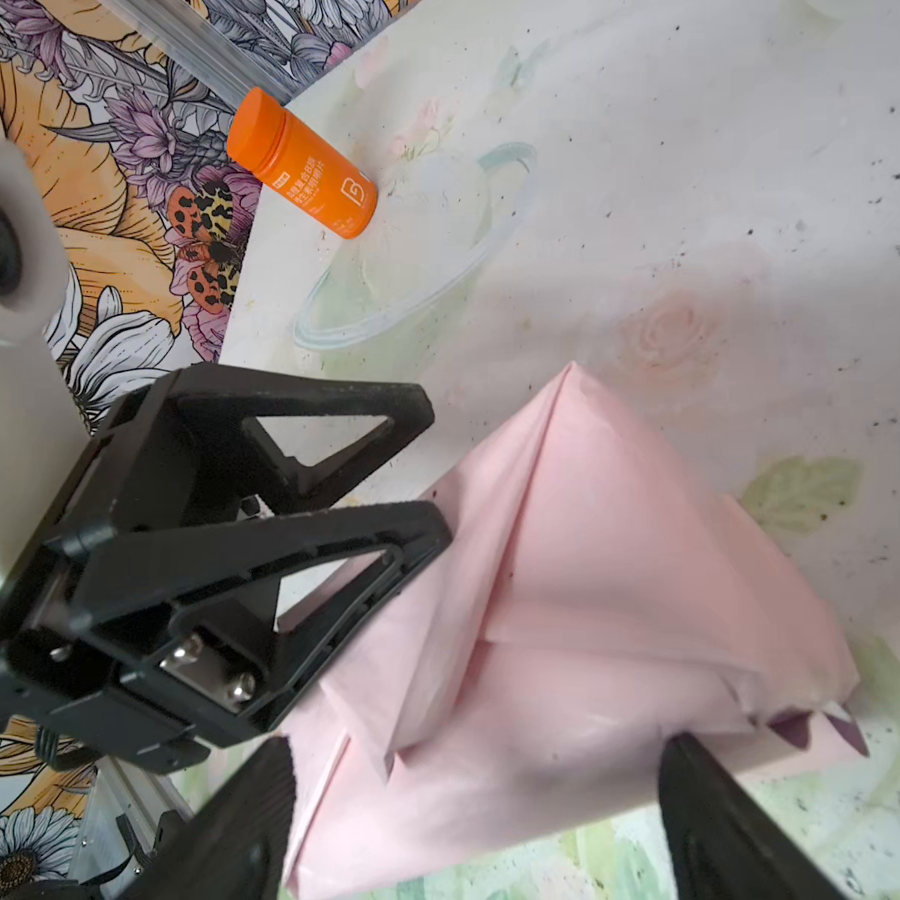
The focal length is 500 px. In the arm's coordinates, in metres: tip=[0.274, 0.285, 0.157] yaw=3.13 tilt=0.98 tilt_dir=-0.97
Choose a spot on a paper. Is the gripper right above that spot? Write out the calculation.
Paper: at (613, 620)
Where the gripper would land: (526, 747)
Gap right in the image ~ 0.019 m
Gap up in the image ~ 0.024 m
Image right, in the arm's axes = (cos(yaw), sin(yaw)) = (cos(3.13), sin(3.13)) = (-1.000, 0.012)
Image up, in the arm's axes = (-sin(yaw), cos(yaw)) = (-0.012, -1.000)
Move = gap right * image right + gap up * image up = 0.019 * (-1.000, 0.012) + 0.024 * (-0.012, -1.000) = (-0.019, -0.024) m
Goal = tip + move = (0.274, 0.285) + (-0.019, -0.024) = (0.255, 0.261) m
Length of the move = sqrt((-0.019)**2 + (-0.024)**2) = 0.031 m
Lined up (within 0.02 m)? 0.031 >= 0.02, so no
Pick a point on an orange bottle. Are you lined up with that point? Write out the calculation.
Orange bottle: at (273, 142)
Where the gripper would land: (526, 747)
Gap right in the image ~ -0.235 m
Gap up in the image ~ 0.348 m
Image right, in the arm's axes = (cos(yaw), sin(yaw)) = (cos(3.13), sin(3.13)) = (-1.000, 0.012)
Image up, in the arm's axes = (-sin(yaw), cos(yaw)) = (-0.012, -1.000)
Move = gap right * image right + gap up * image up = -0.235 * (-1.000, 0.012) + 0.348 * (-0.012, -1.000) = (0.231, -0.351) m
Goal = tip + move = (0.274, 0.285) + (0.231, -0.351) = (0.505, -0.066) m
Length of the move = sqrt(0.231**2 + (-0.351)**2) = 0.420 m
Lined up (within 0.02 m)? 0.420 >= 0.02, so no
